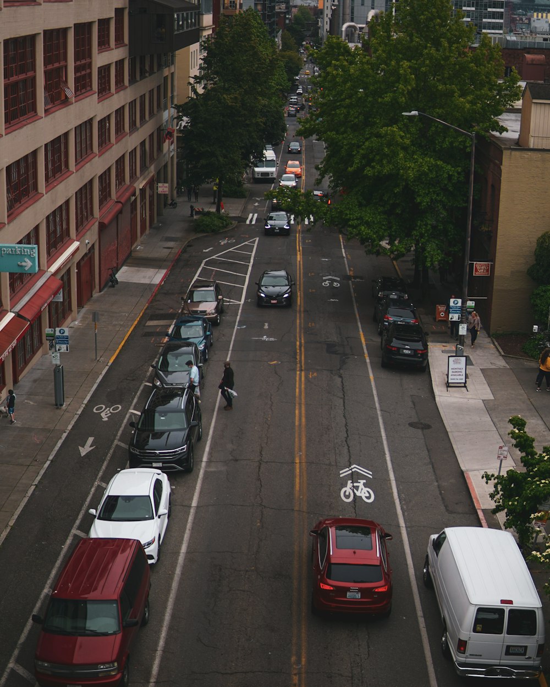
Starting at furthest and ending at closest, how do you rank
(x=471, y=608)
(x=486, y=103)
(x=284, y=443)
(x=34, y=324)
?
(x=486, y=103), (x=34, y=324), (x=284, y=443), (x=471, y=608)

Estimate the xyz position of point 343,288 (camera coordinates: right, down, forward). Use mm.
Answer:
(3580, -2890, 47969)

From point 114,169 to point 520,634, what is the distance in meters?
37.7

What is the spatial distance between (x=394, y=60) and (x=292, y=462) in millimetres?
23191

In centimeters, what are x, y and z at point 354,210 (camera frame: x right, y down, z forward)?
(367, -616, 4238)

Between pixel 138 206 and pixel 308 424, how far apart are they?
102 feet

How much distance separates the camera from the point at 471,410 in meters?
31.3

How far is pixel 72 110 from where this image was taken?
38.9 meters

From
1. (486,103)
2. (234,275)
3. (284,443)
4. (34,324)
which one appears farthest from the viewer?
(234,275)

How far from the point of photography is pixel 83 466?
26.2 m

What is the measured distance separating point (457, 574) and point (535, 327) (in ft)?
68.5

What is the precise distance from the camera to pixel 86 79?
42.5 m

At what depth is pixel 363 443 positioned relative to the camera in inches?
1105

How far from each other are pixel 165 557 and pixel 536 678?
28.3 ft

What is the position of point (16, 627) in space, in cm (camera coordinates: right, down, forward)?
(-519, 570, 1841)

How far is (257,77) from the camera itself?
64.9 m

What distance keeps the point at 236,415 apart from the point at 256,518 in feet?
23.7

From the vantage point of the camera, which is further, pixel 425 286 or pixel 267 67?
pixel 267 67

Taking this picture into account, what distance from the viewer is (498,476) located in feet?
64.0

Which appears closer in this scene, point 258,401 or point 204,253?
point 258,401

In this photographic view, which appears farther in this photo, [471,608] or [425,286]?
[425,286]

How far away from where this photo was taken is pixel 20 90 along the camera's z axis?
3186cm

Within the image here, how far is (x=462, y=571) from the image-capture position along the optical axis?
17.5 m
